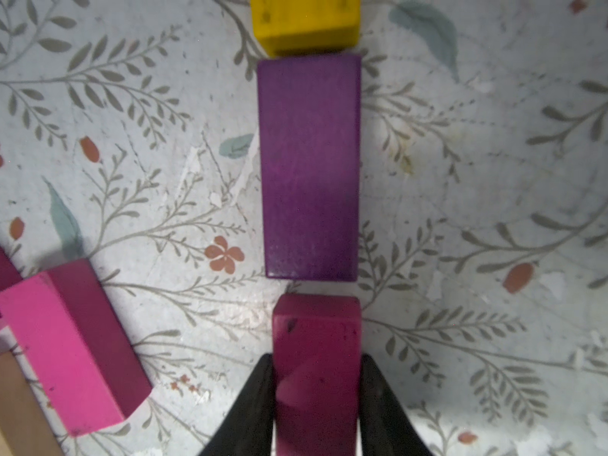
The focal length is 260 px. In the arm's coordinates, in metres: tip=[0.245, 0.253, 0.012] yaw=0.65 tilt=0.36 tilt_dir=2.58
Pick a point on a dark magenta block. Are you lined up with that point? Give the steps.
Dark magenta block: at (317, 336)
Going straight down, the gripper lands at: (320, 369)
Error right in the image ~ 0.000 m
Error up in the image ~ 0.020 m
Image right, in the arm's axes = (cos(yaw), sin(yaw)) = (cos(0.65), sin(0.65)) = (0.796, 0.605)
Image up, in the arm's axes = (-sin(yaw), cos(yaw)) = (-0.605, 0.796)
Move = error right * image right + error up * image up = 0.000 * (0.796, 0.605) + 0.020 * (-0.605, 0.796) = (-0.012, 0.016) m
New position = tip + move = (0.245, 0.253) + (-0.012, 0.016) = (0.233, 0.269) m
Length of the move = sqrt((-0.012)**2 + 0.016**2) = 0.02000 m
Lined up (within 0.02 m)? 0.02000 >= 0.02, so no
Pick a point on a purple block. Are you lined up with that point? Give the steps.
Purple block: at (308, 166)
Going straight down, the gripper lands at: (320, 369)
Error right in the image ~ -0.002 m
Error up in the image ~ 0.068 m
Image right, in the arm's axes = (cos(yaw), sin(yaw)) = (cos(0.65), sin(0.65)) = (0.796, 0.605)
Image up, in the arm's axes = (-sin(yaw), cos(yaw)) = (-0.605, 0.796)
Move = error right * image right + error up * image up = -0.002 * (0.796, 0.605) + 0.068 * (-0.605, 0.796) = (-0.043, 0.053) m
New position = tip + move = (0.245, 0.253) + (-0.043, 0.053) = (0.202, 0.306) m
Length of the move = sqrt((-0.043)**2 + 0.053**2) = 0.068 m
Lined up (within 0.02 m)? 0.068 >= 0.02, so no
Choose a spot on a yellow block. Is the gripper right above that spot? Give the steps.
Yellow block: at (307, 24)
Going straight down, the gripper lands at: (320, 369)
Error right in the image ~ -0.002 m
Error up in the image ~ 0.102 m
Image right, in the arm's axes = (cos(yaw), sin(yaw)) = (cos(0.65), sin(0.65)) = (0.796, 0.605)
Image up, in the arm's axes = (-sin(yaw), cos(yaw)) = (-0.605, 0.796)
Move = error right * image right + error up * image up = -0.002 * (0.796, 0.605) + 0.102 * (-0.605, 0.796) = (-0.063, 0.080) m
New position = tip + move = (0.245, 0.253) + (-0.063, 0.080) = (0.182, 0.333) m
Length of the move = sqrt((-0.063)**2 + 0.080**2) = 0.102 m
Lined up (within 0.02 m)? 0.102 >= 0.02, so no
